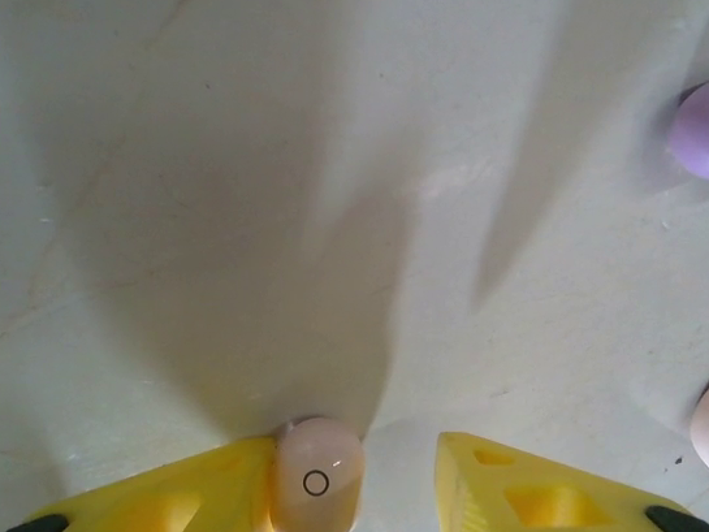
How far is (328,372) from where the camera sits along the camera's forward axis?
0.086 metres

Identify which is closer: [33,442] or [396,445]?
[33,442]

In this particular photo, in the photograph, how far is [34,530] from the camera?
0.060 m

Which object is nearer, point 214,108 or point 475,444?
point 214,108

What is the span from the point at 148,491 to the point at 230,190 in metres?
0.043

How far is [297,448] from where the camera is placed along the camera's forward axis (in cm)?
8.4

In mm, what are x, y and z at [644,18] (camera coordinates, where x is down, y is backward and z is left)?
(-35, -73, -41)

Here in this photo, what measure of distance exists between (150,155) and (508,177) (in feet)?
0.168

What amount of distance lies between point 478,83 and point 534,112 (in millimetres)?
11

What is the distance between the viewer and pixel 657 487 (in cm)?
15.5

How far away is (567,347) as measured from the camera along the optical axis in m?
0.105

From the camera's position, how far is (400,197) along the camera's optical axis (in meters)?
0.074

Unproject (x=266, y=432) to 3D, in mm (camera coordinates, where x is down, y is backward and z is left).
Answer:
(29, -89, 15)

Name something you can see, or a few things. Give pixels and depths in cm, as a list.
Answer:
- pale pink earbud [315, 485]: 8.3 cm

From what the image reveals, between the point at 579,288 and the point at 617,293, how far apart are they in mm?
10

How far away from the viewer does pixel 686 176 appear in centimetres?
9.1

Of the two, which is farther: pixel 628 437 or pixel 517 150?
pixel 628 437

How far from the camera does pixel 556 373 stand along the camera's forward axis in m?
0.108
